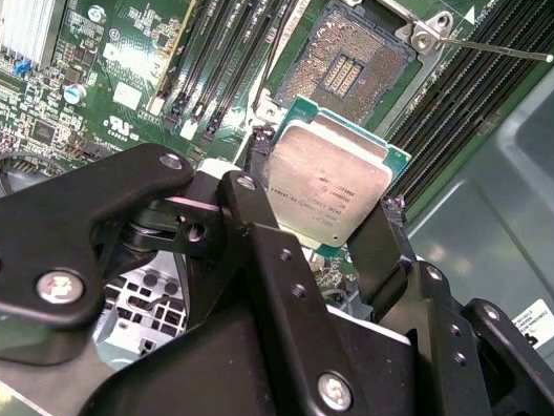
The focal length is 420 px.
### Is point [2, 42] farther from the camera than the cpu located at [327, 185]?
Yes

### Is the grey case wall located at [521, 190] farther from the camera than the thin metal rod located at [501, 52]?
Yes

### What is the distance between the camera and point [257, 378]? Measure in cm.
6.7 centimeters

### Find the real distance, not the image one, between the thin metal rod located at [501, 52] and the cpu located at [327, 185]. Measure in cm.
8.7 centimeters

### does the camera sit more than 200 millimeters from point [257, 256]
No

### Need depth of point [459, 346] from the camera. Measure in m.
0.090 meters

